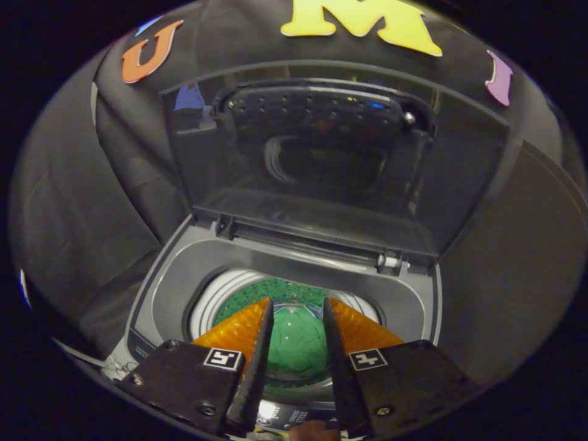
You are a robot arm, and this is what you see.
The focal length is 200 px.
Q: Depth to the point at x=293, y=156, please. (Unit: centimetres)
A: Its depth is about 18.6 centimetres.
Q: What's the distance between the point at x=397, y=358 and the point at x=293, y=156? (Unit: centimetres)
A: Approximately 19.7 centimetres.
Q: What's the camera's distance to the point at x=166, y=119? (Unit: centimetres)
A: The point at x=166, y=119 sits about 17.4 centimetres away.
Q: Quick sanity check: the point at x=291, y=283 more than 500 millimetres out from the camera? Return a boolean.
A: false
